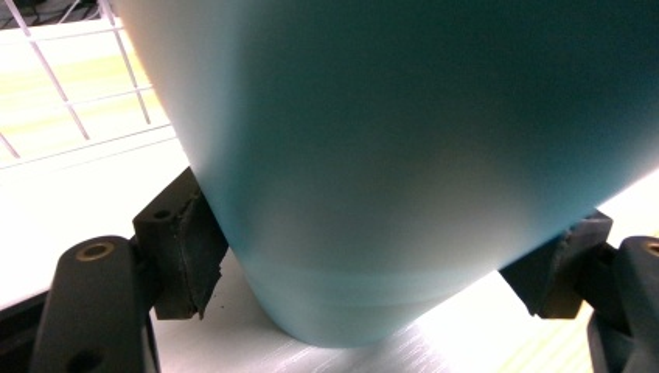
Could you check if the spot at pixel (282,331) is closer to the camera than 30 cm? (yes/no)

Yes

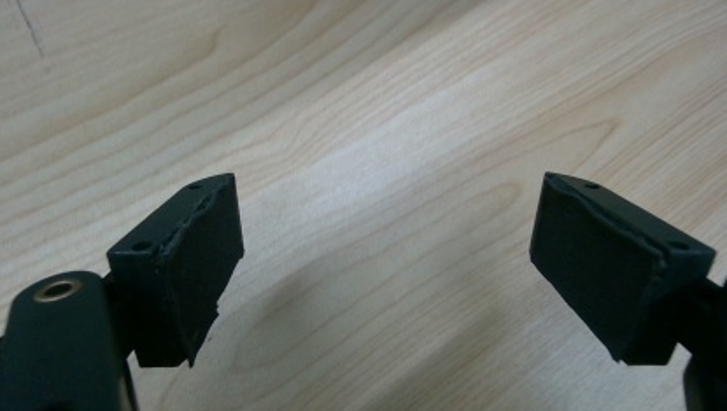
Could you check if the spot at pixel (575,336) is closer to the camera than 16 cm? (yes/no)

Yes

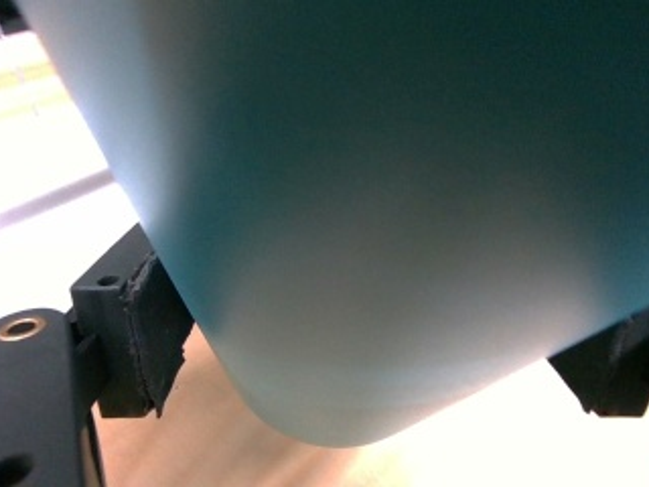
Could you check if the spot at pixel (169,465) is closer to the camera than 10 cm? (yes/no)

No

